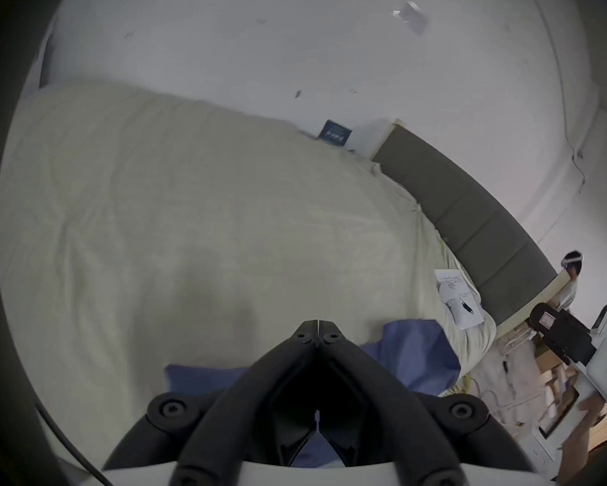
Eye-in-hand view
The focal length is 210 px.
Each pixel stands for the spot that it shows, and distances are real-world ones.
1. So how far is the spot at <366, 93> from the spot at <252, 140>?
0.83 metres.
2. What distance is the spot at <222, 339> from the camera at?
0.21 metres.
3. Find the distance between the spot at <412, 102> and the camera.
1.00 metres.
